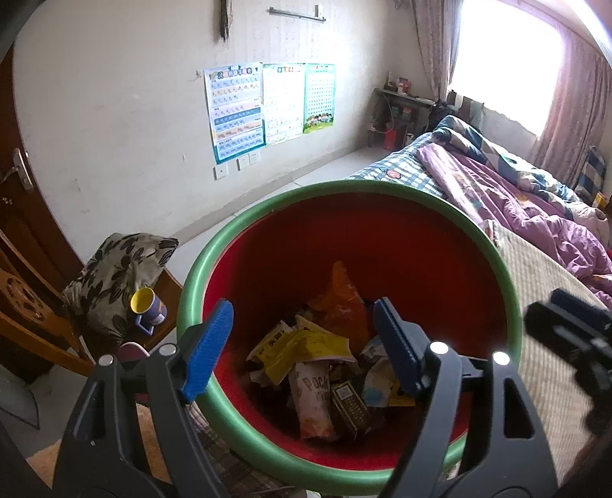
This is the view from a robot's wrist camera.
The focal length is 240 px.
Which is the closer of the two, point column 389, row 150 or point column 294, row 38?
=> point column 294, row 38
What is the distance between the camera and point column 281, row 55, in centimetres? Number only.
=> 116.8
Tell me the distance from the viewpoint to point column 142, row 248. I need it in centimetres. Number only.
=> 66.1
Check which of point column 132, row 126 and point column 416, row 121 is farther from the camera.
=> point column 416, row 121
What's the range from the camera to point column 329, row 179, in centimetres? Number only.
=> 196.2
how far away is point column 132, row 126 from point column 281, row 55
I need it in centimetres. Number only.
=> 100.1
